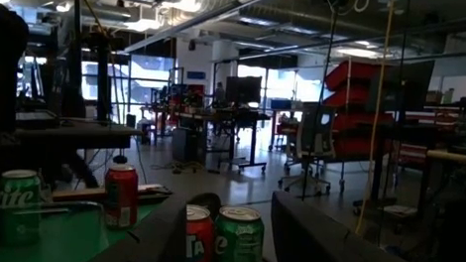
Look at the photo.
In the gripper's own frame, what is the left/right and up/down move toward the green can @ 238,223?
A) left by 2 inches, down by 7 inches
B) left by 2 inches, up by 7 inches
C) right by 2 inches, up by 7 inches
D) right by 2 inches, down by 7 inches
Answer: D) right by 2 inches, down by 7 inches
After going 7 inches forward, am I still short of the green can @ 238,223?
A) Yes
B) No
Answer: A) Yes
